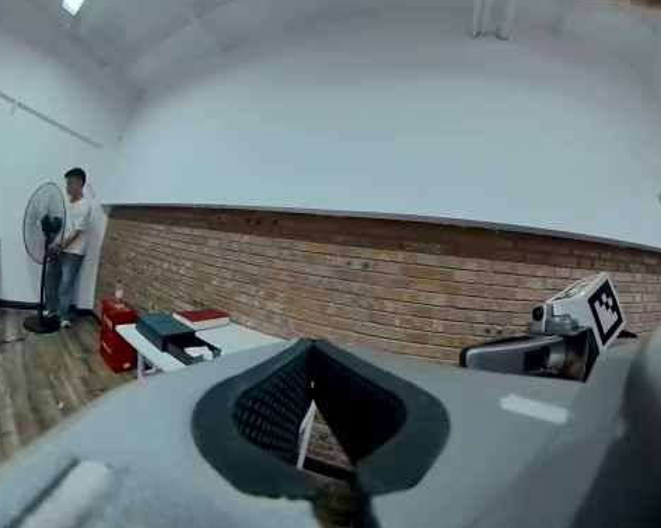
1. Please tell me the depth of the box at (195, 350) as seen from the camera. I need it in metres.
0.623 metres
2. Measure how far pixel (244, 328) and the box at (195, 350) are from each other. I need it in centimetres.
50.0 centimetres
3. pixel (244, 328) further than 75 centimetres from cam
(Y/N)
Y
